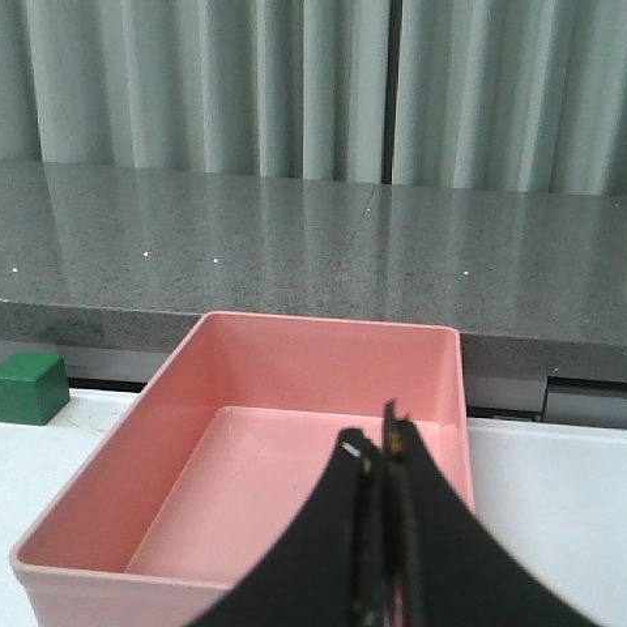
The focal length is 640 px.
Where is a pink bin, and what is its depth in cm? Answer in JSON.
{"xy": [207, 469], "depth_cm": 55.2}
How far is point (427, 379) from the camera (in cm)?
61.4
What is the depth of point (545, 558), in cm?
48.3
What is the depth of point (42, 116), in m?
1.221
